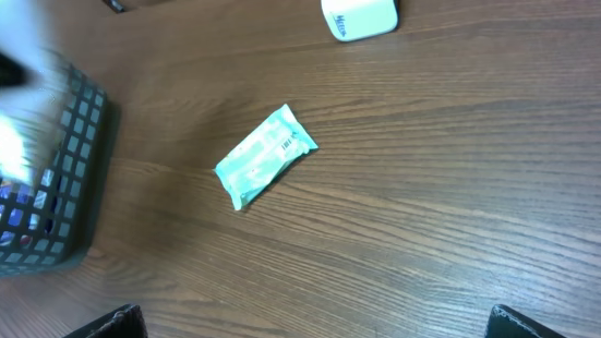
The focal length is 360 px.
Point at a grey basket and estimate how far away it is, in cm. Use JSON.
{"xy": [46, 245], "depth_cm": 55.5}
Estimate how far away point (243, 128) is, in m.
0.517
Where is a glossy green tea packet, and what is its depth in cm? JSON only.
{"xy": [278, 142], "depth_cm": 44.7}
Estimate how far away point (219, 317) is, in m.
0.419
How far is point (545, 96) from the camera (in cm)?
33.6
